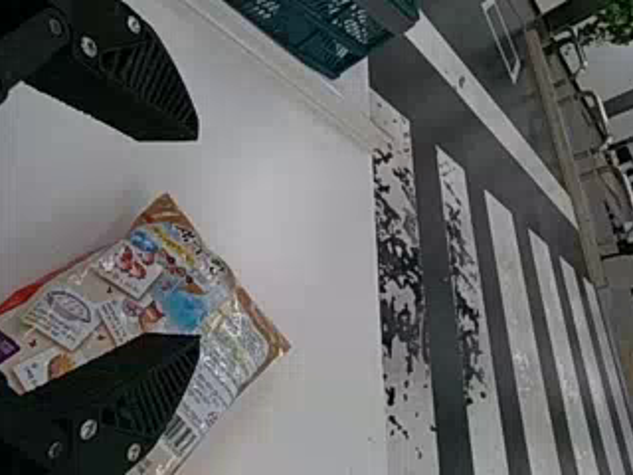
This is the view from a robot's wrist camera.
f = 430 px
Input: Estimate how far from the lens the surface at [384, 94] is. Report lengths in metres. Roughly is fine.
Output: 2.5 m
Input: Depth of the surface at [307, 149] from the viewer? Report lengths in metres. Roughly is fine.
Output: 0.6 m
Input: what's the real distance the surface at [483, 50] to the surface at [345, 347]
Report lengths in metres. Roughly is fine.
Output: 5.0 m
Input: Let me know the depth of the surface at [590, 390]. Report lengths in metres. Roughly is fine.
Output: 3.8 m
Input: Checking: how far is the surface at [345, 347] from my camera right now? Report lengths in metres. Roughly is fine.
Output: 0.5 m
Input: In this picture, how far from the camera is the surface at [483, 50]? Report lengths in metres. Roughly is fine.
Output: 4.6 m
